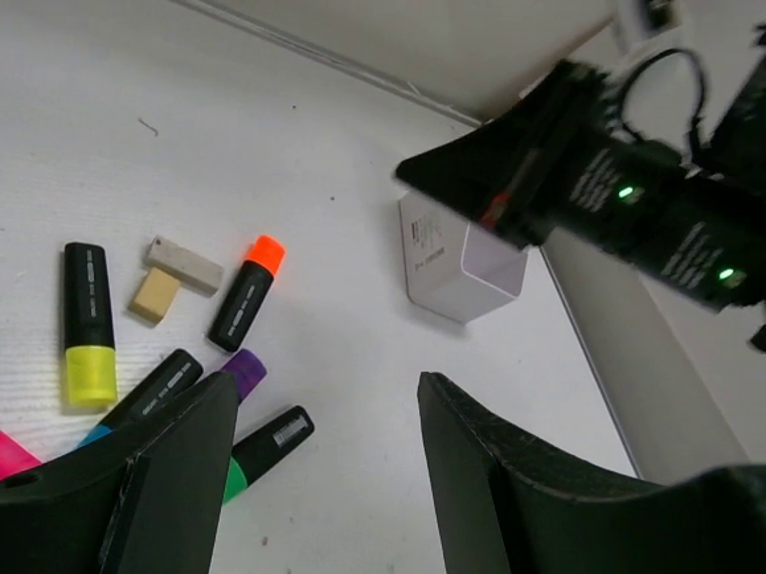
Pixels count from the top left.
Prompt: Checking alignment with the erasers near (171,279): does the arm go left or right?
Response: left

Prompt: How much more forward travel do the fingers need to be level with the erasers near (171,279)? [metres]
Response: 0.168 m

